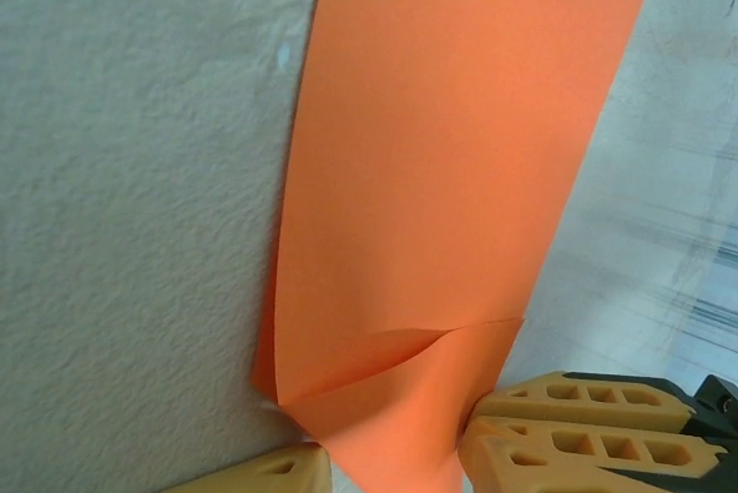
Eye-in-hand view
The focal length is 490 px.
Q1. Estimate the gripper-frame move that brings the fingertips to the paper near x=436, y=197. Use cm. Return JSON. Positive means right and down and forward.
A1. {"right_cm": 0.7, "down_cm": -4.5, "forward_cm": 2.4}

